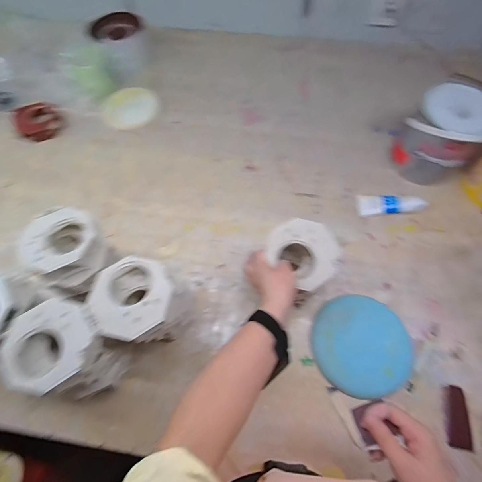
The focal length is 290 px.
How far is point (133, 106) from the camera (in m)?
0.81
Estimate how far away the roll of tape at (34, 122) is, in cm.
80.8
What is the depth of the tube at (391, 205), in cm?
68.5
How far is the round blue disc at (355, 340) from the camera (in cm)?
55.0
